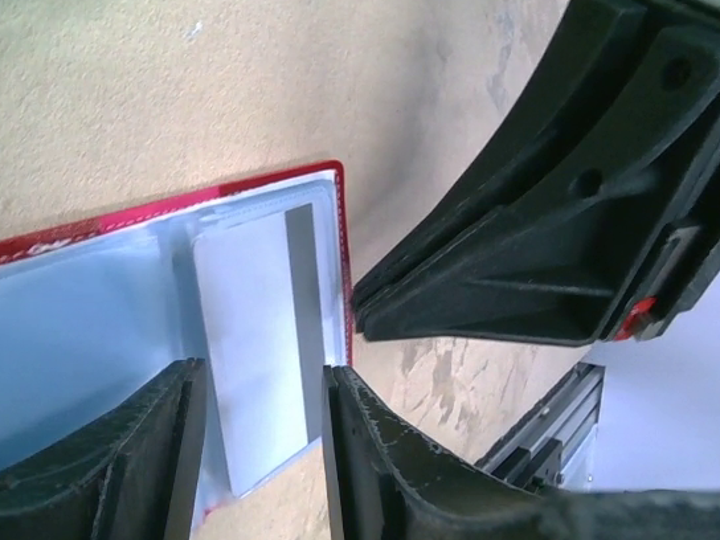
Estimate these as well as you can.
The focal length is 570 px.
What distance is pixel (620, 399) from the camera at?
about 72.7 centimeters
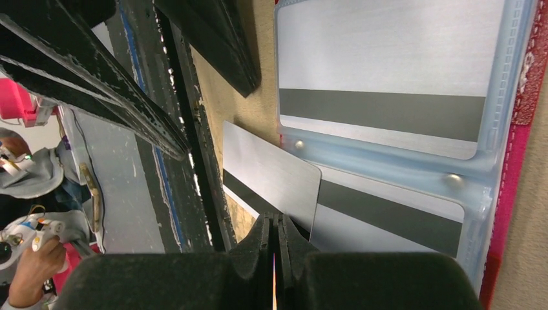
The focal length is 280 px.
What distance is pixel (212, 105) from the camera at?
about 20.2 centimeters
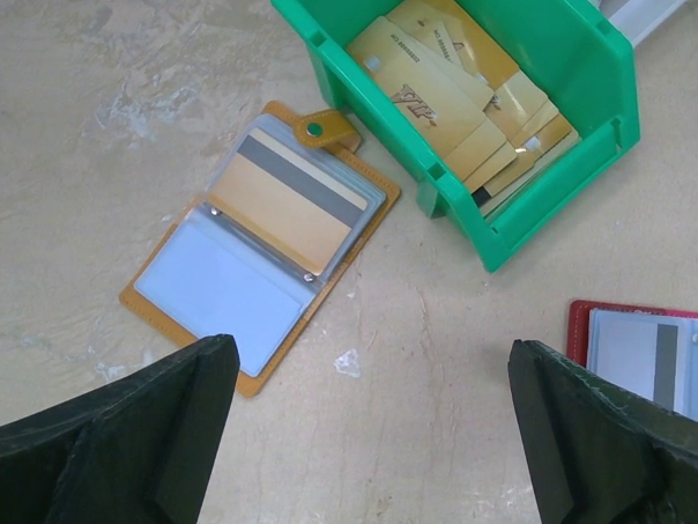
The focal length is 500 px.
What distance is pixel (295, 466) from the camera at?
about 30.1 centimeters
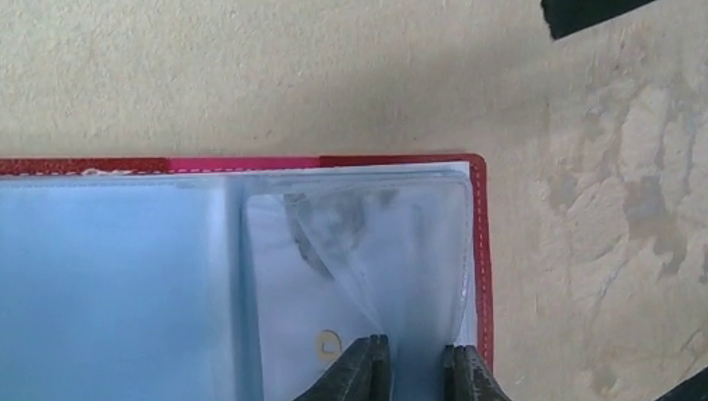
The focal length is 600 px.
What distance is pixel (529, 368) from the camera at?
about 21.7 centimeters
